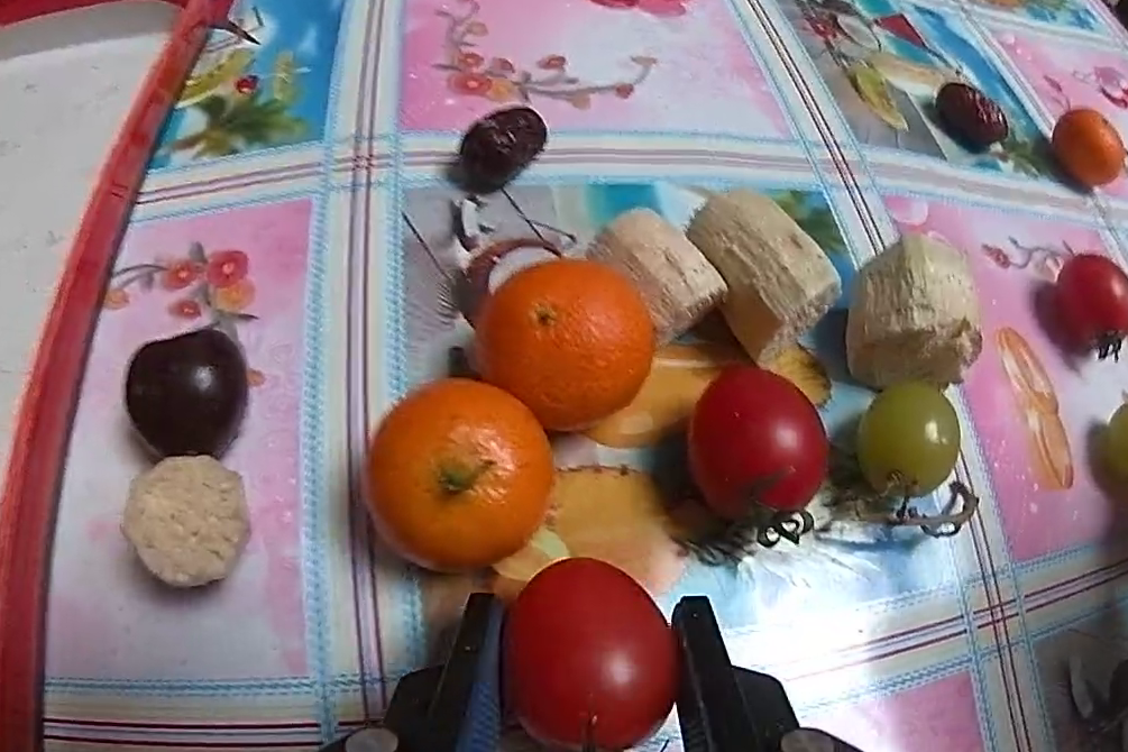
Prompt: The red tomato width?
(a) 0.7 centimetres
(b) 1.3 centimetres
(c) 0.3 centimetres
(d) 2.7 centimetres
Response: d

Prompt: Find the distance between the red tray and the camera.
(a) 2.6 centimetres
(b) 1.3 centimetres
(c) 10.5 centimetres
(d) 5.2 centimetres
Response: c

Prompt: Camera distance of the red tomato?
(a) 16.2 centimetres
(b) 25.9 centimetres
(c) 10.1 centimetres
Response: c

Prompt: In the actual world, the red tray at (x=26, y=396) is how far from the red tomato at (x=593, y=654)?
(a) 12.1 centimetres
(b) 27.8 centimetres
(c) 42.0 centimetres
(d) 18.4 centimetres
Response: a

